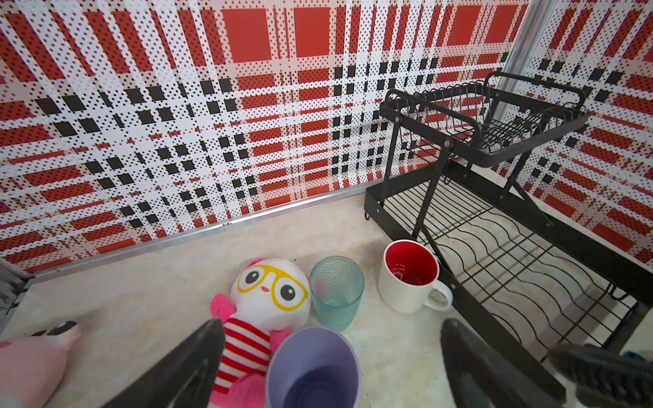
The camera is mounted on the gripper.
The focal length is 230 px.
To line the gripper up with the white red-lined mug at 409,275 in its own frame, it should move 144 mm to the right and 210 mm down.
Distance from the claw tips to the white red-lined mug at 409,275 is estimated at 357 mm.
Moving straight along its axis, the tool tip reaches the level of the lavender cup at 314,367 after 105 mm.
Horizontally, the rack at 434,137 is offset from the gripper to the right.
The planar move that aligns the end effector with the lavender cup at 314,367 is 20 mm to the left and 212 mm down.
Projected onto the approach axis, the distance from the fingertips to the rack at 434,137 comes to 265 mm.
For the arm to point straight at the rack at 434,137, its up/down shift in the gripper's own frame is 18 mm up.
